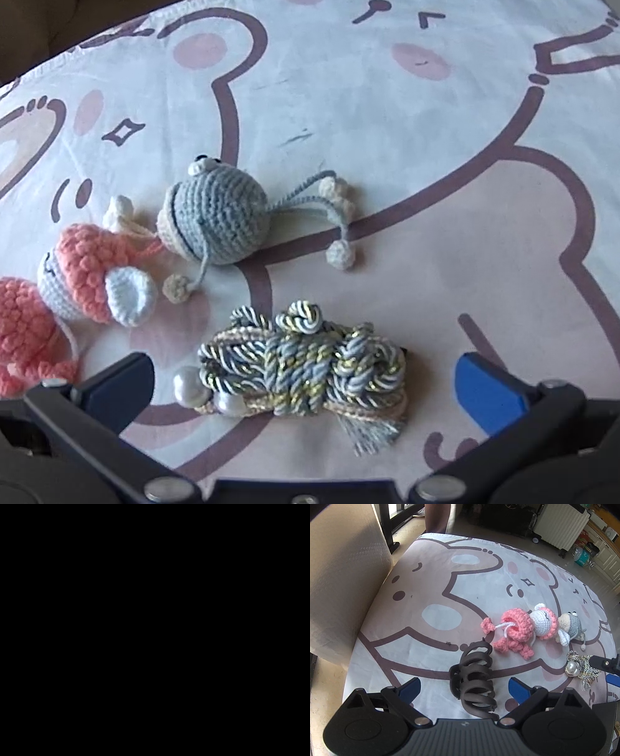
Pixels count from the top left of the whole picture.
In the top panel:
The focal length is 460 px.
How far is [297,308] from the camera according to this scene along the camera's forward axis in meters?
0.178

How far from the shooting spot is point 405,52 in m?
0.294

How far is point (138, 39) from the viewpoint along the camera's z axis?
356 millimetres

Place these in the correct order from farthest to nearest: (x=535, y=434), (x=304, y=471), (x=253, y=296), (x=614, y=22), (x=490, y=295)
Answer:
(x=614, y=22) → (x=253, y=296) → (x=490, y=295) → (x=304, y=471) → (x=535, y=434)

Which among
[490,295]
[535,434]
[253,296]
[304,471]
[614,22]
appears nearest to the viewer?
[535,434]

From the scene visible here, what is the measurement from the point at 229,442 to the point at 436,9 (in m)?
0.327

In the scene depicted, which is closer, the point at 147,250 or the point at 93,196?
the point at 147,250

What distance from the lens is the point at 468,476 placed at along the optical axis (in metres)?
0.059

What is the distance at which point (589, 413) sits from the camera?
7.6 cm

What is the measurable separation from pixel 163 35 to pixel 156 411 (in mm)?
304

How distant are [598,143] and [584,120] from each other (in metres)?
0.019

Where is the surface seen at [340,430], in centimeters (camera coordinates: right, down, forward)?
(1.3, 7.9, 19.4)

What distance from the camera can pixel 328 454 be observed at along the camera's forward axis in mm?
190

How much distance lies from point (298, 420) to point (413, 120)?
0.181 meters

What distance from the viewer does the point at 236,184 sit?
0.215 metres

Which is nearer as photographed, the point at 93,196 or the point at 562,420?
the point at 562,420

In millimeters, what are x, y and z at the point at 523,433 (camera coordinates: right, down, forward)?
(36, 31, 69)

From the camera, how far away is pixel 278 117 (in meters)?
0.286

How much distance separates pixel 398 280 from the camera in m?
0.220

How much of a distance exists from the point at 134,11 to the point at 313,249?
72.0 cm

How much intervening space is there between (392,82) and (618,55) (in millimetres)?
180

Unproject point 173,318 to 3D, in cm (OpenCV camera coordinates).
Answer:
(-7.1, 3.5, 23.2)
